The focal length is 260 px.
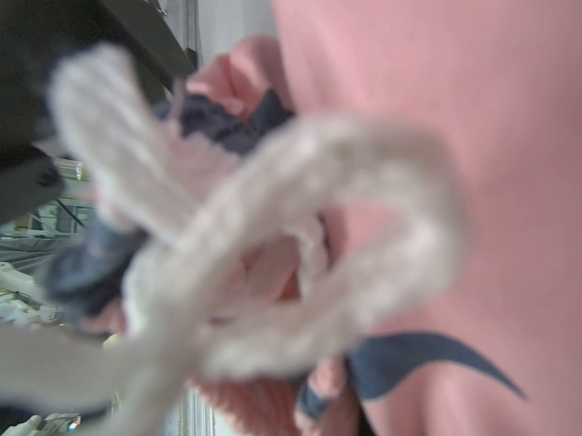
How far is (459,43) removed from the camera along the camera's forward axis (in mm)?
46

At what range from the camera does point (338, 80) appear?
0.182ft

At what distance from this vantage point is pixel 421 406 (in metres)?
0.074

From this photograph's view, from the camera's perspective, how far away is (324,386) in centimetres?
8.2

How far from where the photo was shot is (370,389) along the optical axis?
8.0cm

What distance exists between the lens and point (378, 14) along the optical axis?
0.161 ft

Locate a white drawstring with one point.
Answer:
(333, 224)

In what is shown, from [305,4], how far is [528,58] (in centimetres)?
4.3

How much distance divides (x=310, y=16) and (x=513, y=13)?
0.122ft

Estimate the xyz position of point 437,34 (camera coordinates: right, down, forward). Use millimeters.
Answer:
(27, -32, 47)

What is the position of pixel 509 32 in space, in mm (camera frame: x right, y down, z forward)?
(39, -31, 45)

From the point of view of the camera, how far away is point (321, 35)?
0.055 metres

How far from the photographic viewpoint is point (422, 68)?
4.9 centimetres
